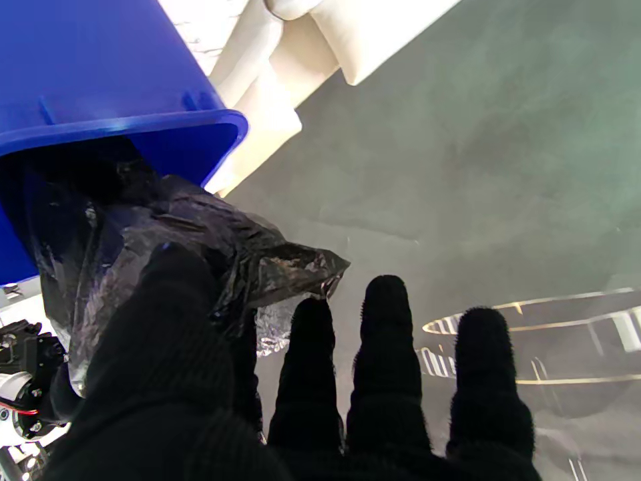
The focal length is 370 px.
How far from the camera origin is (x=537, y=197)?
0.515 meters

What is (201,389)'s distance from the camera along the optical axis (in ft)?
0.202

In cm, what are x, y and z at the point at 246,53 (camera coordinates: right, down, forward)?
(-14.3, -35.8, 70.7)

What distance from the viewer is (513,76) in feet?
1.661

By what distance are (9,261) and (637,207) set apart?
66.2cm

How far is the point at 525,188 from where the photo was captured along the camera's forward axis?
52.2 centimetres

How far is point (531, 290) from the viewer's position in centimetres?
54.2

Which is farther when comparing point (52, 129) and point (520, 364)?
point (520, 364)

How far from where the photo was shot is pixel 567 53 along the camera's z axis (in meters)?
0.463

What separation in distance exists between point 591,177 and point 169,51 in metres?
0.494

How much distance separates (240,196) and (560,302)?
68.4 centimetres

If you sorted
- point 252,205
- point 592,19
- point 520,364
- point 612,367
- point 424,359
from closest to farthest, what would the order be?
point 592,19, point 612,367, point 520,364, point 424,359, point 252,205

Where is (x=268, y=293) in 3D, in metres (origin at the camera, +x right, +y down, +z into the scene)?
(-0.020, 0.020, 0.135)

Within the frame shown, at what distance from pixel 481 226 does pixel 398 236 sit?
0.477 feet

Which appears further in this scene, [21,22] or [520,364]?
[520,364]

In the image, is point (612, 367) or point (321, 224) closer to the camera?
point (612, 367)

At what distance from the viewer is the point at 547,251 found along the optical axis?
1.698 ft

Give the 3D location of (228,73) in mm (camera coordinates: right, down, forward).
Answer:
(-187, -335, 741)

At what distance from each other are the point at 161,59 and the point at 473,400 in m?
0.264

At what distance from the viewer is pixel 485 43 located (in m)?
0.519

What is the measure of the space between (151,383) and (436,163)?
597 millimetres

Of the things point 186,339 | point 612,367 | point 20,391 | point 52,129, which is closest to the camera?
point 186,339

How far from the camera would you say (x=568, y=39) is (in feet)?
1.513
